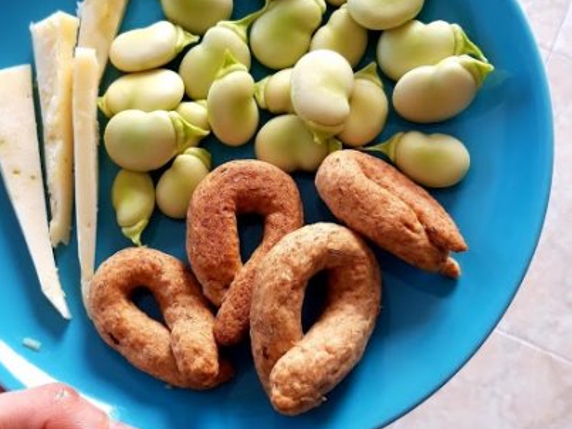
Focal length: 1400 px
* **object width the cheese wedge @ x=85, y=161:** 0.7 cm
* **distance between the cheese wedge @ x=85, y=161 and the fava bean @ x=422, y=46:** 11.3 cm
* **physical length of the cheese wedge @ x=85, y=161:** 8.4 cm
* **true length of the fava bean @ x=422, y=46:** 2.9 cm
